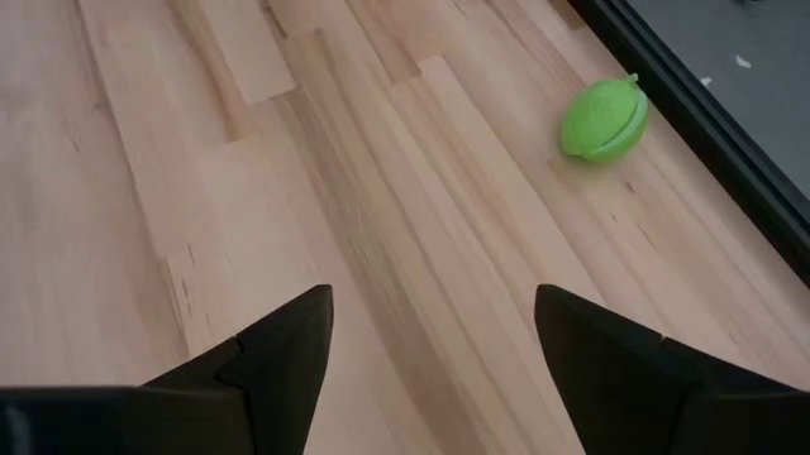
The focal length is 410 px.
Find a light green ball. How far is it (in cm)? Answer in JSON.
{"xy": [605, 115], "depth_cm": 27.9}
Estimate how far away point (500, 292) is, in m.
0.271
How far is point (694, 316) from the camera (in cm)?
26.9
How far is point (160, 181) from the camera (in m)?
0.292
